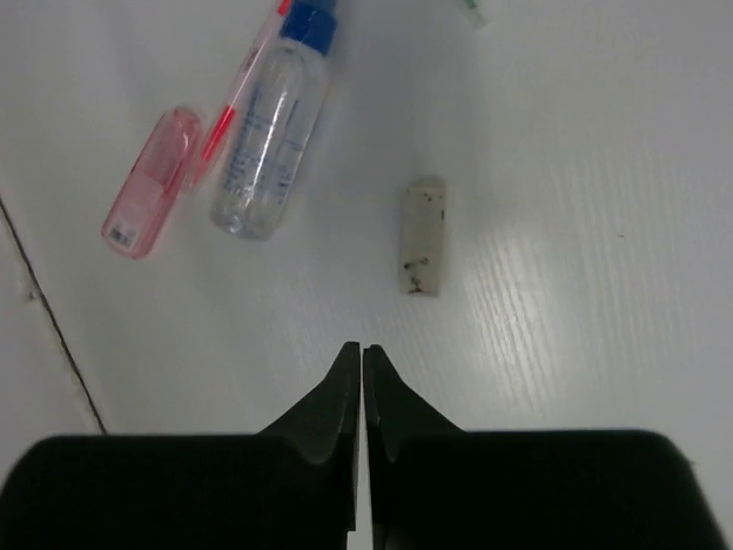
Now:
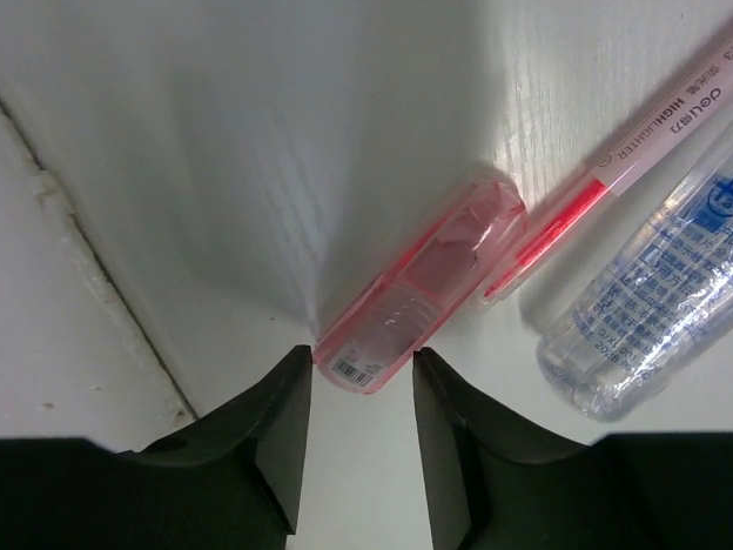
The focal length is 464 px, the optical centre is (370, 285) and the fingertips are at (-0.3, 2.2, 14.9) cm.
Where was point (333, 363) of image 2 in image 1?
[109, 231]
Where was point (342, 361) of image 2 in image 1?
[113, 229]
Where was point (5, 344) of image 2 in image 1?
out of view
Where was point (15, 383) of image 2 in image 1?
out of view
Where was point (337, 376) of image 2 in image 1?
[112, 241]
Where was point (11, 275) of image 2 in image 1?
out of view
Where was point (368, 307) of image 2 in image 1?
[123, 189]
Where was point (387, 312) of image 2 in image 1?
[133, 192]
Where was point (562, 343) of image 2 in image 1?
[221, 200]
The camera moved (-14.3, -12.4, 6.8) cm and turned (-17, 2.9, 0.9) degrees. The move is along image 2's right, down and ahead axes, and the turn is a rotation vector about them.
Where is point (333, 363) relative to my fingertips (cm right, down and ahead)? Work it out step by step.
In image 1: (109, 231)
Lens distortion: small
Corrected for the turn = (109, 231) rotated by (17, -2.9, -0.9) degrees = (51, 83)
Shift in x = 51 - 333 = -282 px
Pixels from centre = 51 - 370 = -319 px
Depth = (focal length × move right - pixels from centre × move ahead) / shift = (464 × (-14.3) - (-319) × 6.8) / (-282) = (-6635.2 - (-2169.2)) / (-282) = -4466 / (-282) = 15.8 cm
Right of the camera = (x - centre x) × depth / focal length = (333 - 370) × 15.8 / 464 = -1.3 cm
Down from the camera = (y - centre y) × depth / focal length = (363 - 285) × 15.8 / 464 = 2.7 cm
Offset = (right, down, depth) - fingertips = (-1.3, 2.7, 15.8) - (-0.3, 2.2, 14.9) = (-1.0, 0.5, 0.9) cm
Would the fingertips close on that exact spot? maybe
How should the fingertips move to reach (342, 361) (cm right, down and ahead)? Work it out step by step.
In image 1: (113, 229)
Lens distortion: small
Corrected for the turn = (113, 229) rotated by (17, -2.9, -0.9) degrees = (55, 80)
Shift in x = 55 - 342 = -287 px
Pixels from centre = 55 - 370 = -315 px
Depth = (focal length × move right - pixels from centre × move ahead) / shift = (464 × (-14.3) - (-315) × 6.8) / (-287) = (-6635.2 - (-2142)) / (-287) = -4493.2 / (-287) = 15.7 cm
Right of the camera = (x - centre x) × depth / focal length = (342 - 370) × 15.7 / 464 = -0.9 cm
Down from the camera = (y - centre y) × depth / focal length = (361 - 285) × 15.7 / 464 = 2.6 cm
Offset = (right, down, depth) - fingertips = (-0.9, 2.6, 15.7) - (-0.3, 2.2, 14.9) = (-0.6, 0.4, 0.8) cm
Would the fingertips close on that exact spot? yes
